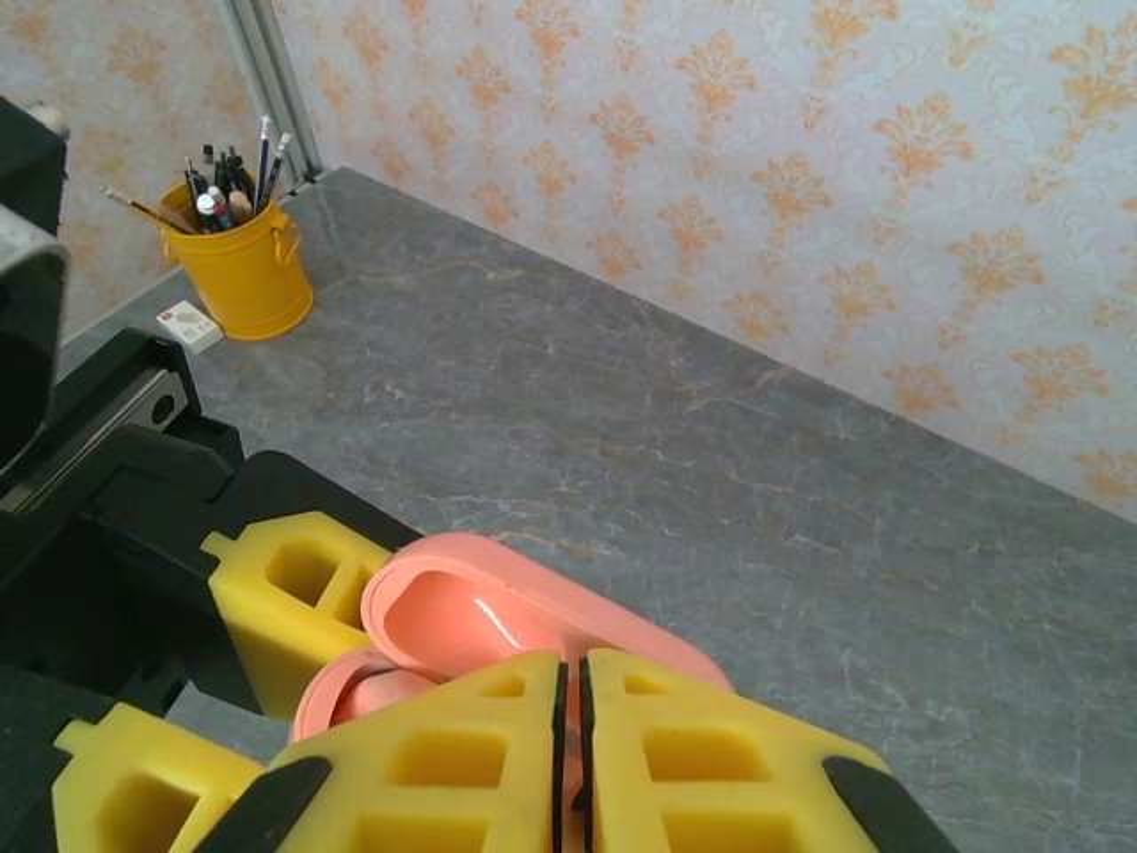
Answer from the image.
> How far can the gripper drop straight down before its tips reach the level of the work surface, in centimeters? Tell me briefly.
To bring its tips level with the work surface, the hand must descend 35.5 cm.
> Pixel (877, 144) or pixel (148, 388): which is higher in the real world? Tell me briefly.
Of pixel (877, 144) and pixel (148, 388), pixel (148, 388) is higher.
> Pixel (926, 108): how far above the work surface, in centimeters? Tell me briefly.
Pixel (926, 108) is 23.8 cm above the work surface.
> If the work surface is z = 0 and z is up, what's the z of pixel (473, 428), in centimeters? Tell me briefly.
Relative to the work surface, the height of pixel (473, 428) is 0.0 cm.
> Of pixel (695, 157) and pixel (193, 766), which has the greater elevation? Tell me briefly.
Of pixel (695, 157) and pixel (193, 766), pixel (193, 766) is higher.
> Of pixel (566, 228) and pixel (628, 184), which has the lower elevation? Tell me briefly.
The one that's lower is pixel (566, 228).
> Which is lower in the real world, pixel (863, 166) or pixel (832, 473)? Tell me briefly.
The one that's lower is pixel (832, 473).
